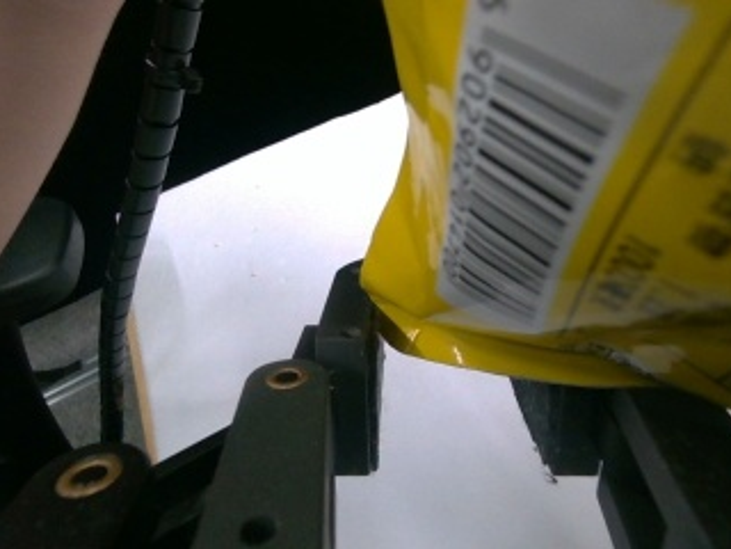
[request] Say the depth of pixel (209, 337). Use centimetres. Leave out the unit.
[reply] 27.5
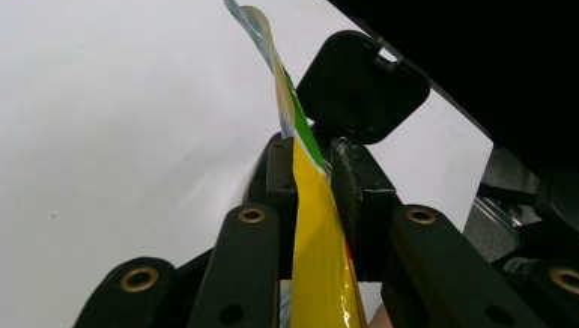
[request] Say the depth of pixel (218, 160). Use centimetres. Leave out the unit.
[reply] 29.8
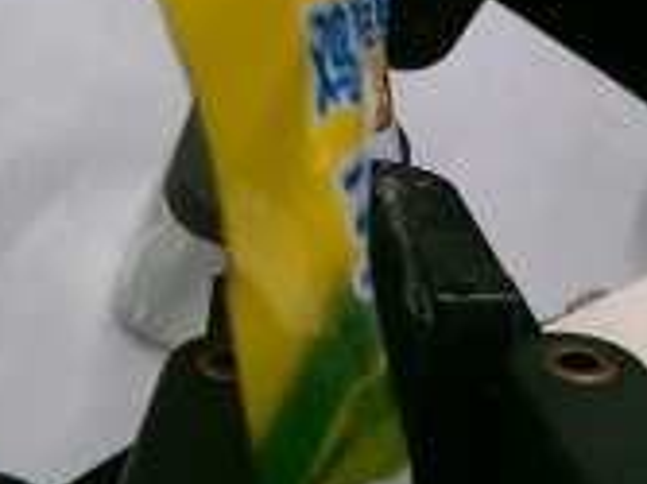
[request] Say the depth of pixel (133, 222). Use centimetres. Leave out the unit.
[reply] 32.0
